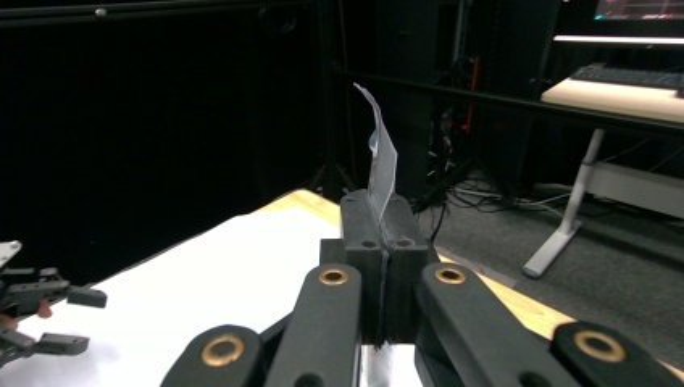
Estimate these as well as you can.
[request] Based on this photo, what's the distance between the spot at pixel (455, 113) and the spot at pixel (617, 71)? In centimeters, please.
[reply] 81 cm.
[request] Quick one: depth of the spot at pixel (265, 239)? In centimeters, please.
[reply] 63 cm.
[request] At what distance from the camera does the spot at pixel (442, 179) appear? In centimeters, please.
[reply] 190 cm.
[request] farther from camera: the spot at pixel (291, 147) or the spot at pixel (617, 71)?
[reply] The spot at pixel (291, 147).
[request] how far away is the spot at pixel (455, 113) from the camera in this shot
In centimeters, please.
[reply] 195 cm.
[request] Give the depth of the spot at pixel (333, 87) relative to the camera. In centimeters, please.
[reply] 150 cm.
[request] Checking: how far is the spot at pixel (333, 87) from the spot at pixel (562, 107)? In centimeters, please.
[reply] 87 cm.
[request] I'd like the distance from the camera to the spot at pixel (562, 107). In centimeters, please.
[reply] 95 cm.
